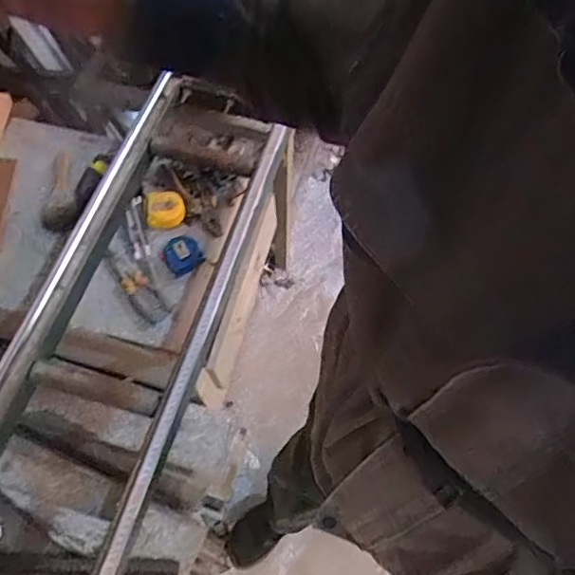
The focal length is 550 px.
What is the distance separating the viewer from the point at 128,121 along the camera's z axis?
59.21 inches

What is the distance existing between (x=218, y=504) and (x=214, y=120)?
0.91 metres

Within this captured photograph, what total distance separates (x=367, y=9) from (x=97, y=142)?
876 mm

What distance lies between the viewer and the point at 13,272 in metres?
1.01

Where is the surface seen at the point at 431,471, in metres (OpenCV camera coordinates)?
(0.112, 0.143, 0.426)

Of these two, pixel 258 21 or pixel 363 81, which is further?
pixel 258 21

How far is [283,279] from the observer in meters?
1.67

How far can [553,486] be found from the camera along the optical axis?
0.902ft

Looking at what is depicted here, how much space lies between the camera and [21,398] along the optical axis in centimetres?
80.2

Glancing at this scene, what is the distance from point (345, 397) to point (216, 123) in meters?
0.75

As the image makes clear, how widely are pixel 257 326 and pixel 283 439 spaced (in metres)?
0.33

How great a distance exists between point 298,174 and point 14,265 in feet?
2.94

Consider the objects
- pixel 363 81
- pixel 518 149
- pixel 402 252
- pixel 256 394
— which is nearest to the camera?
pixel 518 149

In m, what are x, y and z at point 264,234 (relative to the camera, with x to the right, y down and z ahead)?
(-0.049, -0.112, 1.167)

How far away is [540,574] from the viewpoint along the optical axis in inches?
16.17

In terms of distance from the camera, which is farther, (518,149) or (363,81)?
(363,81)

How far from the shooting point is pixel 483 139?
26.4 cm

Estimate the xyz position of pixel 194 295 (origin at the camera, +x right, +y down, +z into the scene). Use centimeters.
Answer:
(-16.5, 1.4, 96.5)

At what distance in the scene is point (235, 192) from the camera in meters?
1.07

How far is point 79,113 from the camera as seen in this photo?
4.726 ft

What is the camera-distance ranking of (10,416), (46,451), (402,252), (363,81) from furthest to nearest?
(46,451), (10,416), (363,81), (402,252)

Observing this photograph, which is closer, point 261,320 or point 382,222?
point 382,222

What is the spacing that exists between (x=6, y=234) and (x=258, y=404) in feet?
2.50
